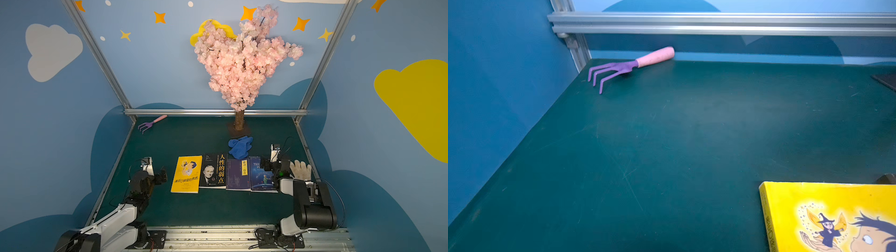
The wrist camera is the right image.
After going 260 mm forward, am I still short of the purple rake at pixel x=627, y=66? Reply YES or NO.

YES.

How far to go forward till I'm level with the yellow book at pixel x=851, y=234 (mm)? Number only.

50

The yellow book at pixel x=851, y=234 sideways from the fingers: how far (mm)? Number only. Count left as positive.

-161

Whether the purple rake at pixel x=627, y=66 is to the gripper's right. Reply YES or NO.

NO.

